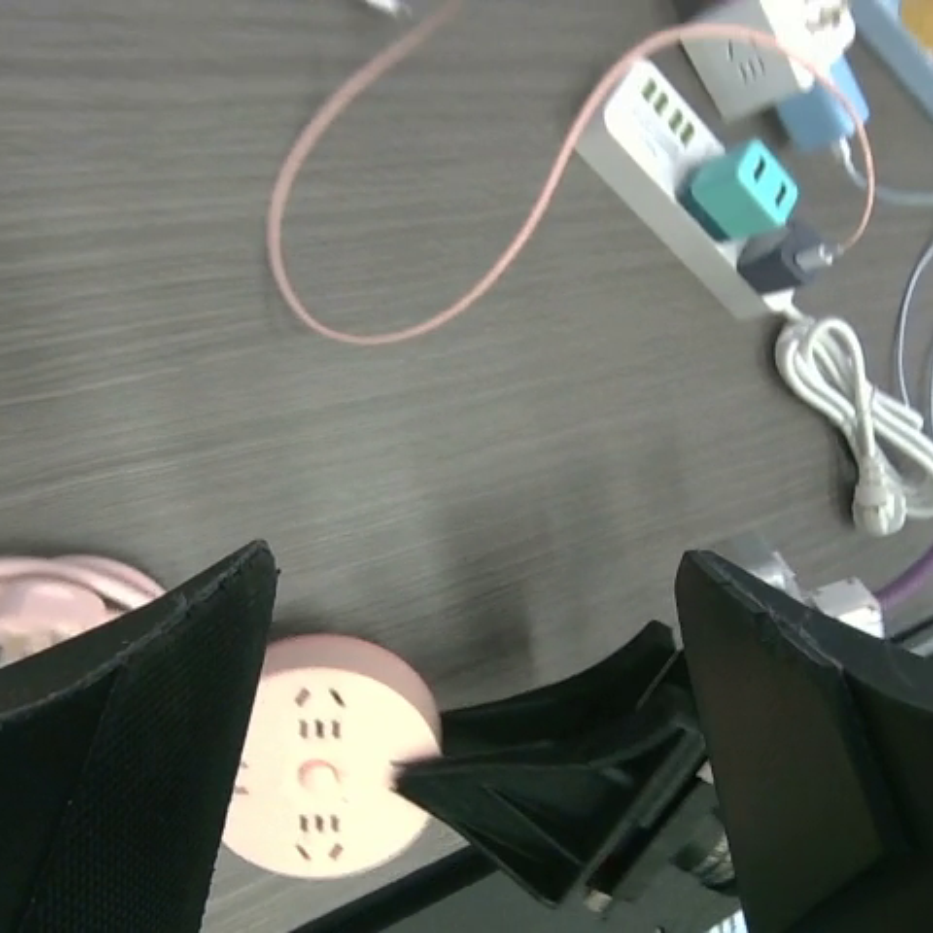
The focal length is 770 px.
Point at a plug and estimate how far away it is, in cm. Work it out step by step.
Position in the image: (741, 195)
Opposite edges: (704, 227), (778, 163)
Span in the image = √((778 − 704)² + (227 − 163)²) = 98 px
Real span ≈ 5.0 cm
Depth = focal length × real span / span in the image = 770 × 5.0 / 98 = 39.3 cm
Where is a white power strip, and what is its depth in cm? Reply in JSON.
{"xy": [646, 137], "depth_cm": 38.9}
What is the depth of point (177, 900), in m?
0.103
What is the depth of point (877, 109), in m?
0.516
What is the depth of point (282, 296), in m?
0.338
